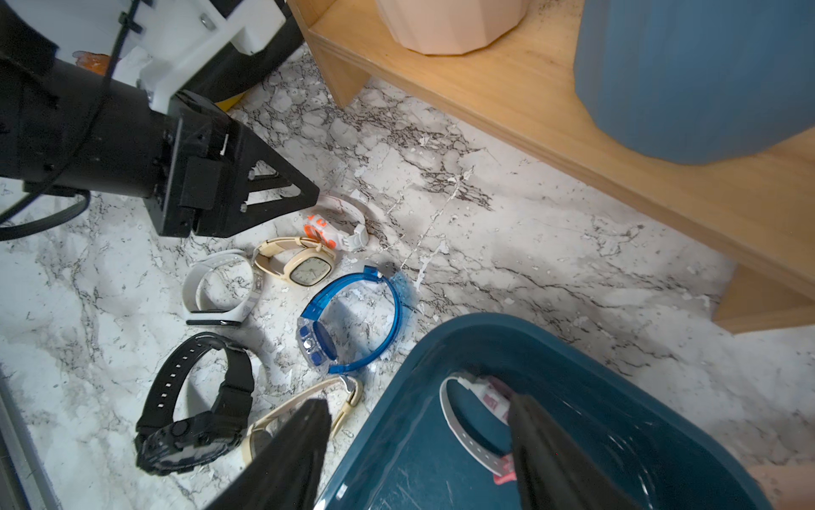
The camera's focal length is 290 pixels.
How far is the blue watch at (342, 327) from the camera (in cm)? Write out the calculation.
Physical size ≈ 8.0 cm
Opposite edges: (303, 354), (396, 291)
Size in pixels = sqrt((396 - 303)^2 + (354 - 291)^2) = 112 px
Distance = focal length * physical size / size in pixels = 290 * 8.0 / 112 = 20.7 cm
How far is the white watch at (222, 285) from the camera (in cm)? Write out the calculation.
Physical size ≈ 6.1 cm
Opposite edges: (221, 324), (223, 251)
Size in pixels = sqrt((223 - 221)^2 + (324 - 251)^2) = 73 px
Distance = focal length * physical size / size in pixels = 290 * 6.1 / 73 = 24.2 cm
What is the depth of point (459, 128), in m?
0.27
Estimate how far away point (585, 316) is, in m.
0.20
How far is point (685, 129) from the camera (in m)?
0.12
